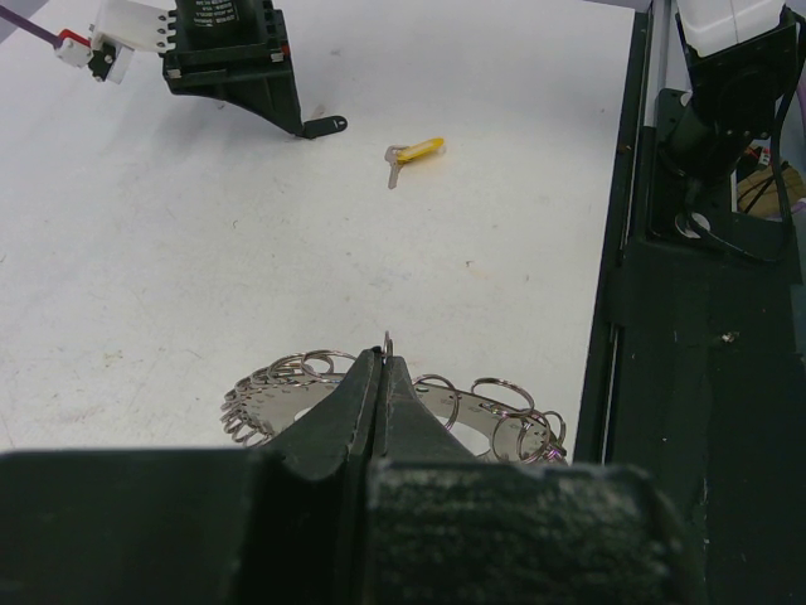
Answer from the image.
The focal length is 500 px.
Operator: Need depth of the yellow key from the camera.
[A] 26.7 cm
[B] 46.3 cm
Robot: B
